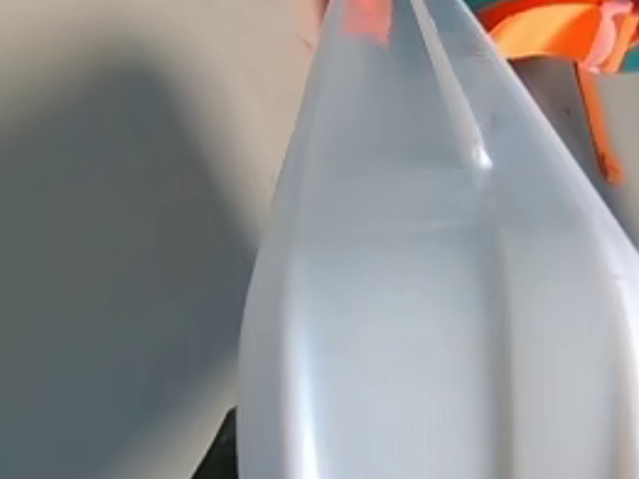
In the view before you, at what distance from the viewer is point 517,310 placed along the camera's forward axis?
73mm

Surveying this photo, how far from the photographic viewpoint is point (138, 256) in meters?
0.256

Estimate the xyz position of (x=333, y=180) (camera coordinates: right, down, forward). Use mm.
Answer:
(1, -5, 86)

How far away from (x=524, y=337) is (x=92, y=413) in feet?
0.567

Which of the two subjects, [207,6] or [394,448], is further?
[207,6]

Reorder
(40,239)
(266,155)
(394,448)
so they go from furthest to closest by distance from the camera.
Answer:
(266,155), (40,239), (394,448)

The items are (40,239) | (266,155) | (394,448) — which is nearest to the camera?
(394,448)

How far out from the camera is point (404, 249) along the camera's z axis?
76 millimetres

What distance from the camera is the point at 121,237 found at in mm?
253

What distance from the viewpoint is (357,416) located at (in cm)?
7.2

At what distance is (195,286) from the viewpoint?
0.270 m

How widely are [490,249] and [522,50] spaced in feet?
1.164

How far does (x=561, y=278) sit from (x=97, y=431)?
17.4cm

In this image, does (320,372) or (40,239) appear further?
(40,239)

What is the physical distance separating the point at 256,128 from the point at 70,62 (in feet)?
0.245

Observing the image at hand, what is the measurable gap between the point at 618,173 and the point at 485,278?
65.0 centimetres

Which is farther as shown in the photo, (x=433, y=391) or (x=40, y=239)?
(x=40, y=239)

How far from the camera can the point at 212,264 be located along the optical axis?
10.98 inches

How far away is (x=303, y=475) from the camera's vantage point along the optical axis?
0.071 metres

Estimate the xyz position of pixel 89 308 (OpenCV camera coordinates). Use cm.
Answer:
(-5.5, 1.7, 23.6)

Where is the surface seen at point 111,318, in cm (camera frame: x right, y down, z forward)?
(-5.1, 2.0, 24.1)

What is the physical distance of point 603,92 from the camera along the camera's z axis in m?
0.720
